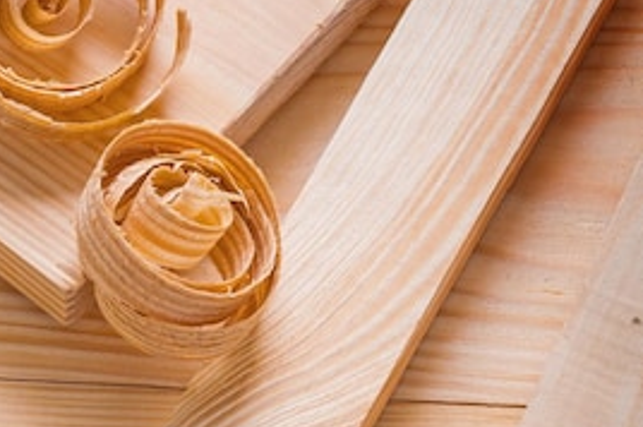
**Question:** Looking at the second wood shaving curl located at (178, 238), how wide is it in centimeters? Number only.
**Answer:** 6.6

**Question:** How far away does the second wood shaving curl located at (178, 238) sit from the point where this was shot in centimeters? Number only.
**Answer:** 97.4

**Question:** Work out how far the spiral wood shaving located at (51, 5) is from the camera's viewpoint. [centimeters] Number only.
**Answer:** 101.4

